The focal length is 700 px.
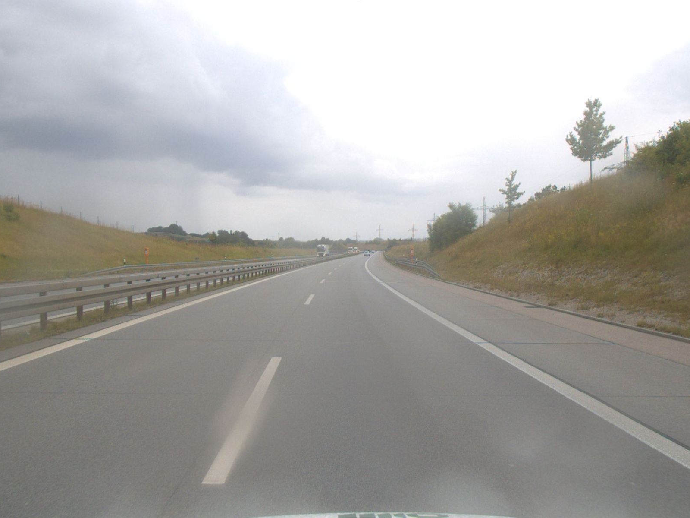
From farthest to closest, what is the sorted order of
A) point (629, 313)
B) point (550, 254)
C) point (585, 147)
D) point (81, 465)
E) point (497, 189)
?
1. point (497, 189)
2. point (585, 147)
3. point (550, 254)
4. point (629, 313)
5. point (81, 465)

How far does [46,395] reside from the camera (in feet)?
25.2

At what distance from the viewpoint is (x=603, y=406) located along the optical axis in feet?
23.9

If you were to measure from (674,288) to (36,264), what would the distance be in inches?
1904

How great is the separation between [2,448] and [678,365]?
880cm

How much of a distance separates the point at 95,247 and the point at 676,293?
215ft

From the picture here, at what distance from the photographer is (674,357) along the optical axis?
11063 mm

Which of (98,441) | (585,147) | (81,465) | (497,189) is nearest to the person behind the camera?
(81,465)

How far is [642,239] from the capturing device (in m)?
24.8

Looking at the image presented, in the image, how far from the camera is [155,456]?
210 inches

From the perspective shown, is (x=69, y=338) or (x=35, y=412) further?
(x=69, y=338)

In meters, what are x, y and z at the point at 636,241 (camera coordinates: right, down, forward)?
(10.65, -0.59, 25.29)

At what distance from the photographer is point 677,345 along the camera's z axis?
1236cm

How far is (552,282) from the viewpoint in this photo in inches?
1079

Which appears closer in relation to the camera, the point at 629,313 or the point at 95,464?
the point at 95,464

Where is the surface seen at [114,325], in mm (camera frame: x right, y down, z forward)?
(-4901, 1343, 14891)

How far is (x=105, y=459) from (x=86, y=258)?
211 ft

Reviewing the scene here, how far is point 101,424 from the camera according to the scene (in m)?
6.28

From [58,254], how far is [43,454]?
197ft

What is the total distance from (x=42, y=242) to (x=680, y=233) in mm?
56040

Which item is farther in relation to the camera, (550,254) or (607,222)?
(550,254)

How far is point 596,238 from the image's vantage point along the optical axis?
29326mm

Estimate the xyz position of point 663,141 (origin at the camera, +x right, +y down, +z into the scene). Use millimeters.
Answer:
(17423, -6094, 37776)
